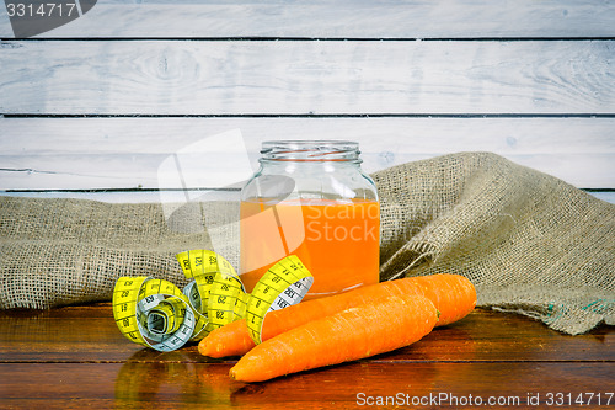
A string stretched from the glass jar at 311,214 to the carrot at 306,312 would measure 6.7 centimeters.
The Euclidean distance from the glass jar neck at 310,152 to point 374,328 measures 13.5 centimeters.
The Euclidean distance from point 427,283 to the coiled measuring tape at 204,301 measures 15.5 centimeters.
The camera's distance to the coiled measuring tape at 204,301 comes out to 65.9 centimeters.
